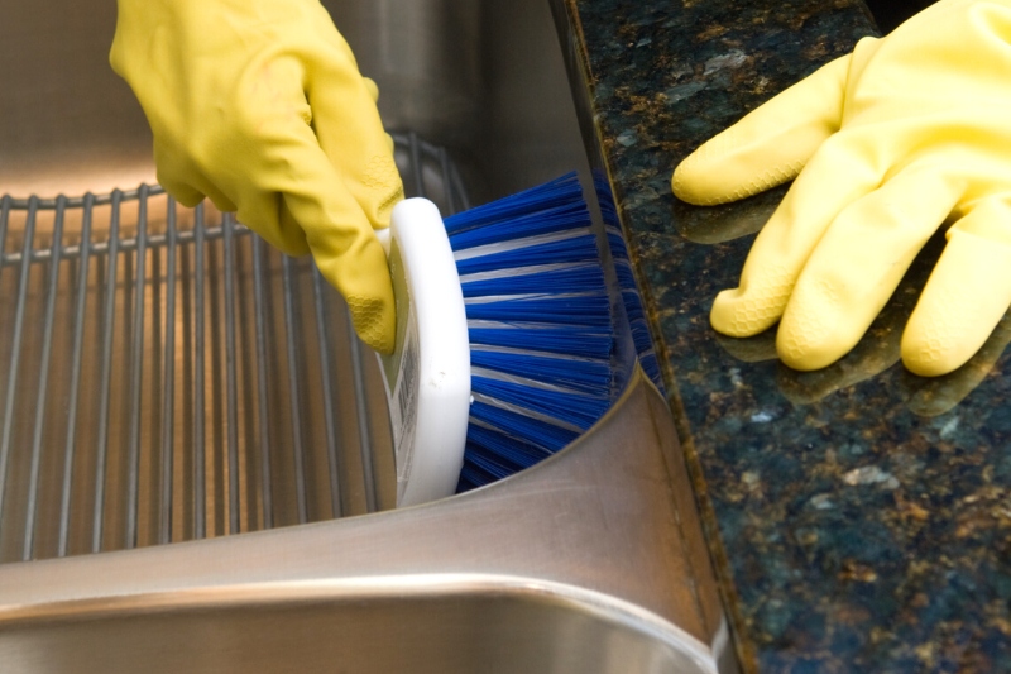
- Measure how far the scrub brush at (493, 338) and the white plastic brush handle at (426, 355) are from each other.
A: 8.3 centimetres
B: 16.7 centimetres
- A
